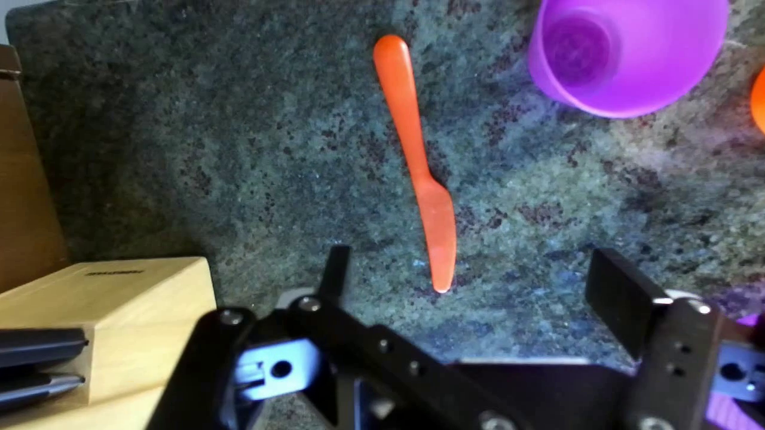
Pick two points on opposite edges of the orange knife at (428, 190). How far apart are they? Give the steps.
True size ≈ 16.7 cm
Endpoints: (387, 35), (452, 279)
Apparent size = √((452 - 387)² + (279 - 35)²) = 253 px
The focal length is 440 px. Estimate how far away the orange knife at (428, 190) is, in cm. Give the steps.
Depth = focal length × true size / apparent size = 440 × 16.7 / 253 = 29.0 cm
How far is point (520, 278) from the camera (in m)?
0.304
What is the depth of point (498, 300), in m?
0.309
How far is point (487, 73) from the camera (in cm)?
27.8
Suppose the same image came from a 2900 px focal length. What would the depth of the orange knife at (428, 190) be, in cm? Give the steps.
Depth = focal length × true size / apparent size = 2900 × 16.7 / 253 = 191.4 cm
